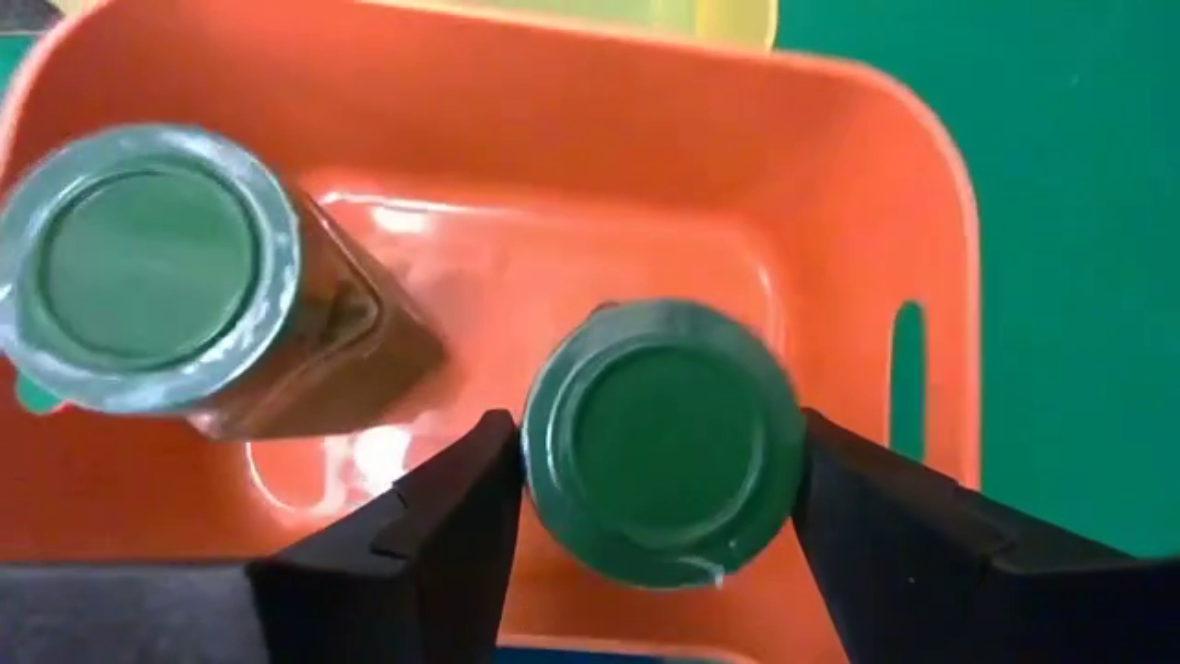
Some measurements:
**Question:** Locate an orange tray and estimate the distance from the camera (millimeters). Answer unknown if you can't see it.
**Answer:** (885, 203), 159 mm

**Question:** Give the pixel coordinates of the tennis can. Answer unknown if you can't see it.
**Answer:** unknown

**Question:** To pick up the green-lidded jar seen at (659, 439), how wide is it across? Report lengths in millimeters. No need to be exact. Answer unknown if you can't see it.
**Answer:** 42

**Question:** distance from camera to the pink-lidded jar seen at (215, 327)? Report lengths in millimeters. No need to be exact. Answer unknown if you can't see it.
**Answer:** unknown

